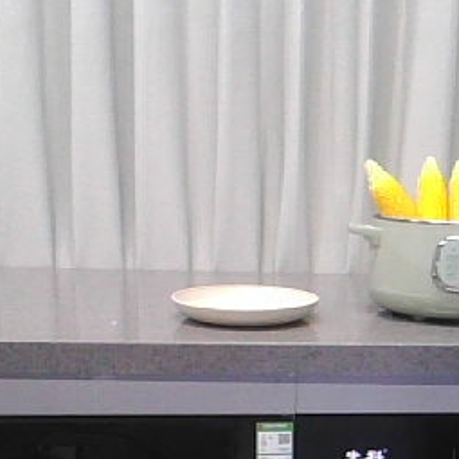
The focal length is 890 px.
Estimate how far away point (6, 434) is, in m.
1.033
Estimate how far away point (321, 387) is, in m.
1.060
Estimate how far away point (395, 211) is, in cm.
121.5
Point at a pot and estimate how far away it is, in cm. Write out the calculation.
Position in the image: (440, 269)
Edge pixels: (454, 319), (456, 222)
Apparent size = √((456 − 454)² + (319 − 222)²) = 97 px
Physical size ≈ 12.4 cm
Depth = focal length × physical size ÷ apparent size = 890 × 12.4 ÷ 97 = 113.8 cm
